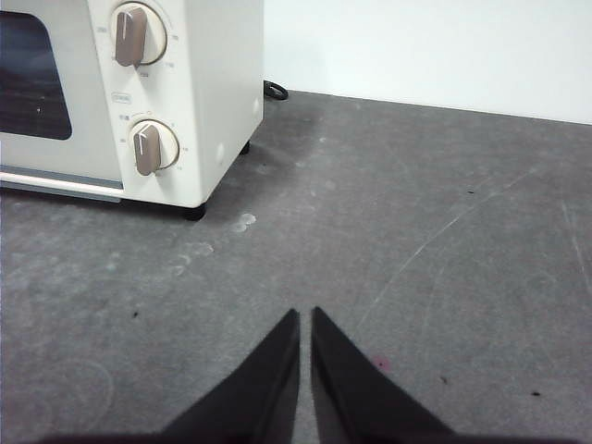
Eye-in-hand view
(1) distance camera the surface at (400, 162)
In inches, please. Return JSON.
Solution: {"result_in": 19.6}
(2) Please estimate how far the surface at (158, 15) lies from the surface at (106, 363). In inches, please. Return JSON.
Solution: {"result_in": 8.2}
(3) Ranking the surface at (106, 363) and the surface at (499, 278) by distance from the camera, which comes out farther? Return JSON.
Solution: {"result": "surface at (499, 278)"}
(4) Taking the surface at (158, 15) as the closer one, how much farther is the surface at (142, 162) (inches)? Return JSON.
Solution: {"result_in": 1.6}
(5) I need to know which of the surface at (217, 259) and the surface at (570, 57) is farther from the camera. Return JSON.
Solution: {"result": "surface at (570, 57)"}
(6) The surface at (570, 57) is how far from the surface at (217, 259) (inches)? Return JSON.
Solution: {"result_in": 23.6}
